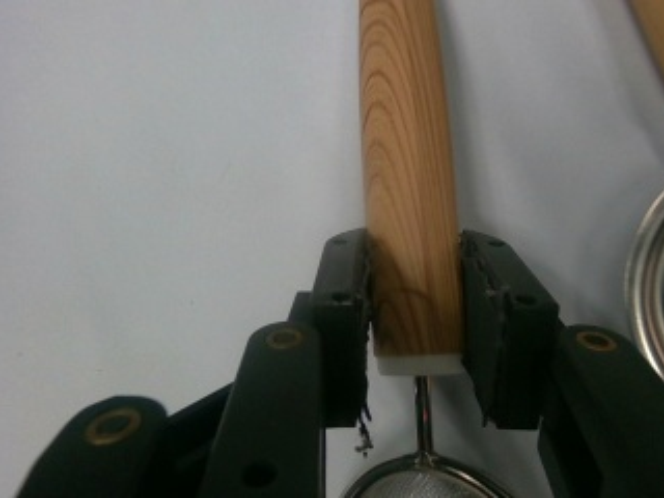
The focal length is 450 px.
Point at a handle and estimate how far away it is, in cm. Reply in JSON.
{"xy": [407, 150], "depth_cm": 9.5}
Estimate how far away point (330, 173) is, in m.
0.13
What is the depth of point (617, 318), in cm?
11.1
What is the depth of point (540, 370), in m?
0.07
